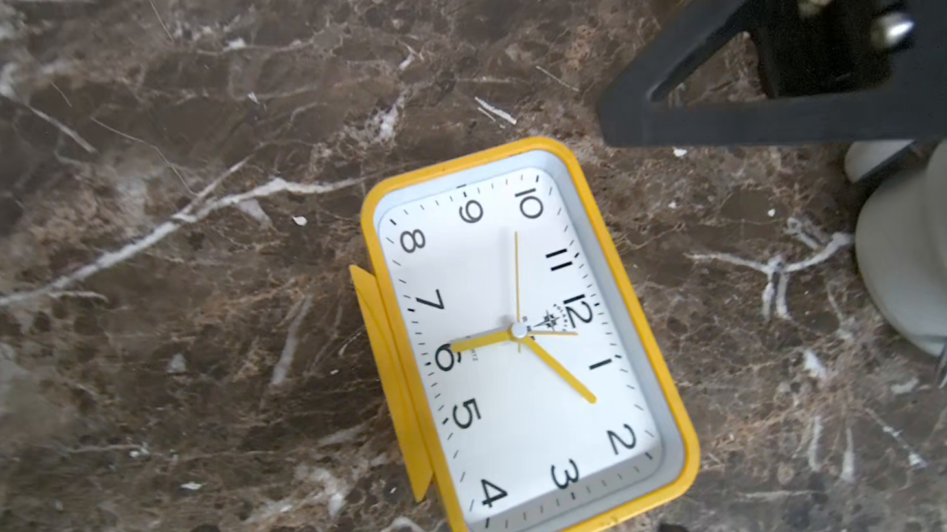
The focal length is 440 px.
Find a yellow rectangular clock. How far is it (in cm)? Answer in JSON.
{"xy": [543, 423], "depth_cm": 17.3}
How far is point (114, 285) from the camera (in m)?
0.20
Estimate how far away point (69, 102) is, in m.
0.22
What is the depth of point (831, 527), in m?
0.20
